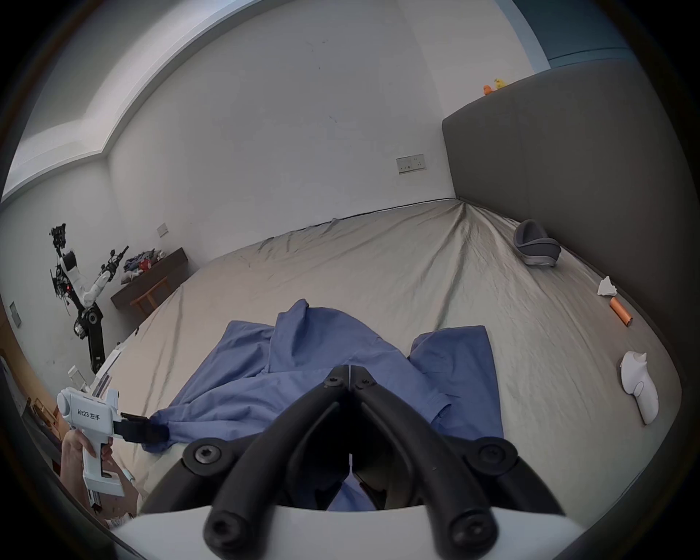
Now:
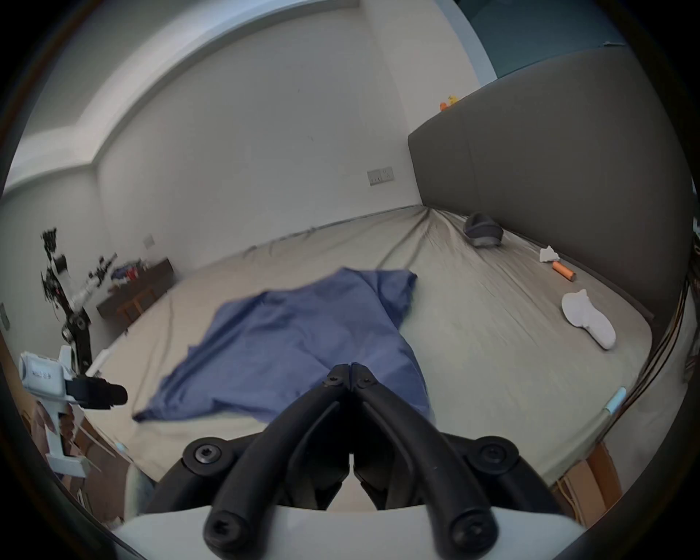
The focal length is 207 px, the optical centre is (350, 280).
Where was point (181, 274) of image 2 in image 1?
[196, 264]
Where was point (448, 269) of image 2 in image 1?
[501, 297]
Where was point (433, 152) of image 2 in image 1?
[473, 142]
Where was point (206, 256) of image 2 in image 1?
[222, 246]
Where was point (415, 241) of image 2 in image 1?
[456, 249]
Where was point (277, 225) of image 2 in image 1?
[296, 215]
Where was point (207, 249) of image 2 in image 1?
[223, 239]
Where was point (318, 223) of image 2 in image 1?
[341, 214]
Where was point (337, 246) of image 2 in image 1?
[363, 245]
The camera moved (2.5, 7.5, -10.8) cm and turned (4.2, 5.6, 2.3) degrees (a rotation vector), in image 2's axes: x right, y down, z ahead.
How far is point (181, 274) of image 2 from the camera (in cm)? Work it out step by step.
In image 1: (196, 264)
Lens distortion: too large to triangulate
Estimated depth ≈ 156.6 cm
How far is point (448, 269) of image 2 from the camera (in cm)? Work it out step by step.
In image 1: (501, 297)
Lens distortion: too large to triangulate
Estimated depth ≈ 47.4 cm
